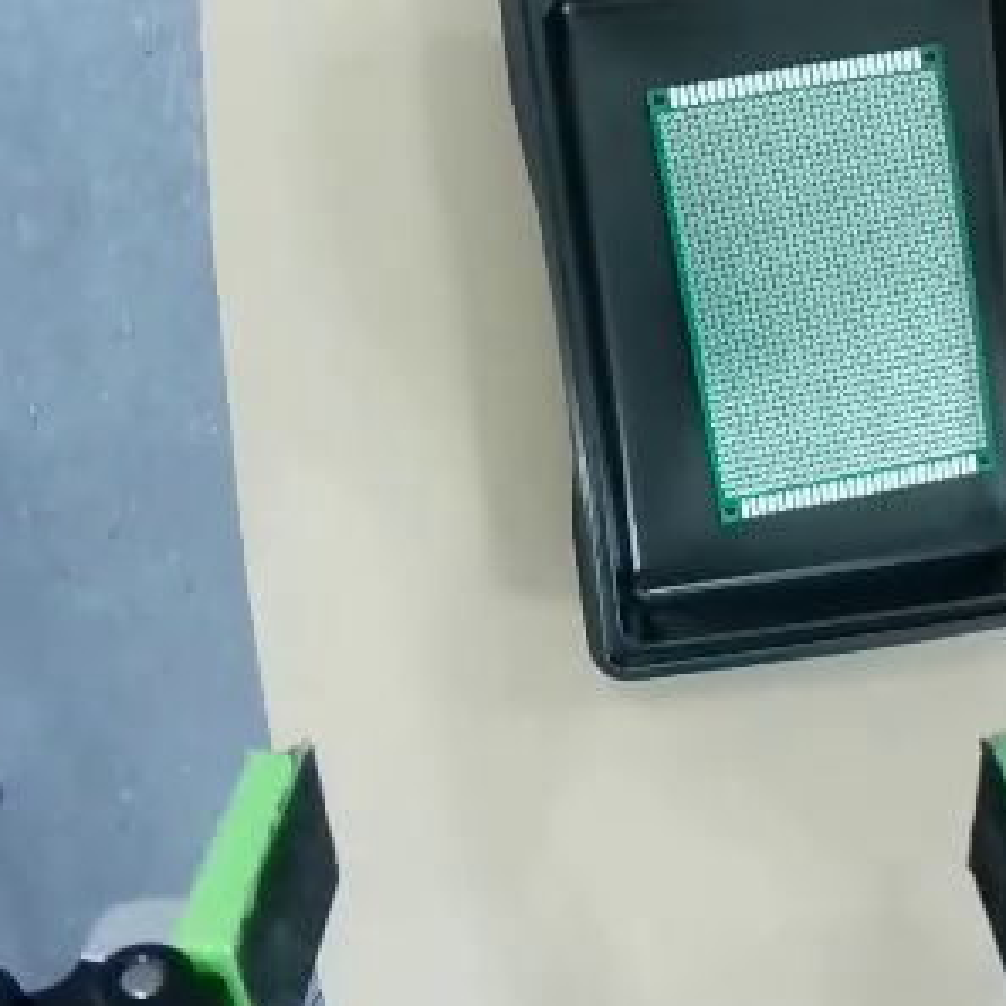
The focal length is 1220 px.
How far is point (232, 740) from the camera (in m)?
1.290
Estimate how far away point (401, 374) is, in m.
0.329
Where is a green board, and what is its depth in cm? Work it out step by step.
Pixel: (811, 174)
Opposite edges: (793, 65), (866, 493)
Span in the image = sqrt((866 - 793)^2 + (493 - 65)^2) = 434 px
Real span: about 11.9 cm
Distance from the camera = focal length * real span / span in the image = 1220 * 11.9 / 434 = 33.5 cm
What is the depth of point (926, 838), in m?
0.367
